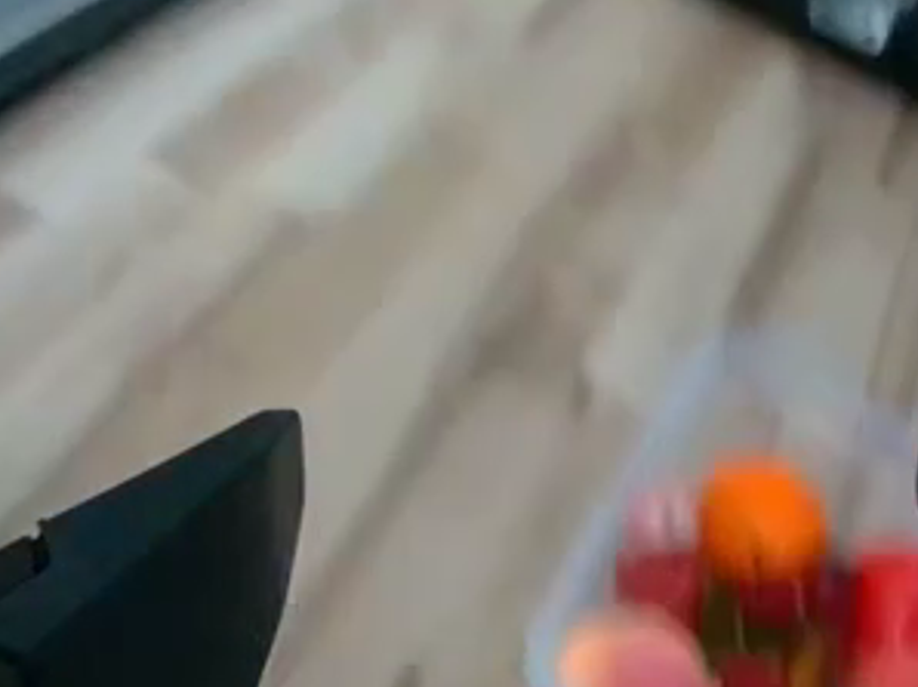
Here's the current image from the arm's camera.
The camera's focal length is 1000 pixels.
If this image were projected onto a see-through screen, is the red strawberry located at <657, 577> on the right or left for viewers on the projector's side?
Answer: Right.
Swinging the camera left or right would put the orange ball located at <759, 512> farther from the centre of view. Which is it?
Answer: Left.
